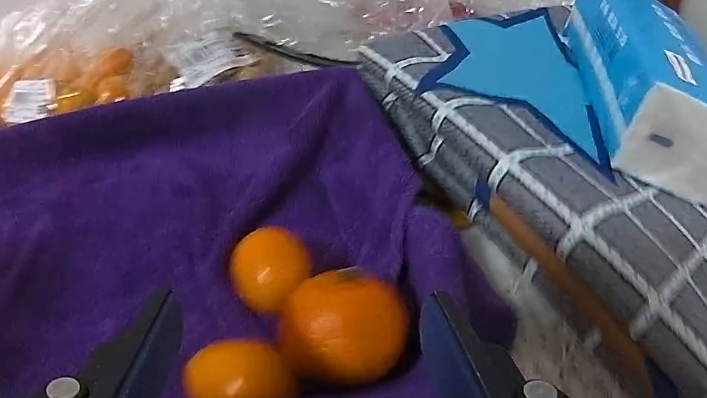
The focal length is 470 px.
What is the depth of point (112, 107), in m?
0.279
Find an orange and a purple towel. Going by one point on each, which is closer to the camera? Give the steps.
Orange: pixel (269, 264), depth ≈ 17.9 cm
Purple towel: pixel (59, 223), depth ≈ 24.5 cm
Depths: 17.9 < 24.5
Closer to the camera: orange
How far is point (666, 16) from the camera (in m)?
0.217
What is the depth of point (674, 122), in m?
0.166
